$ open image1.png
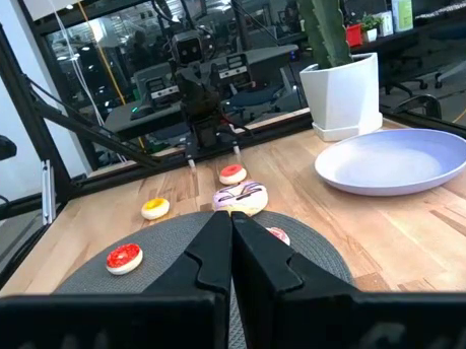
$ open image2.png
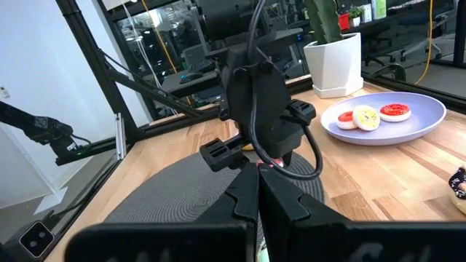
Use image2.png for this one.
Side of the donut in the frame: right.
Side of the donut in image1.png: left.
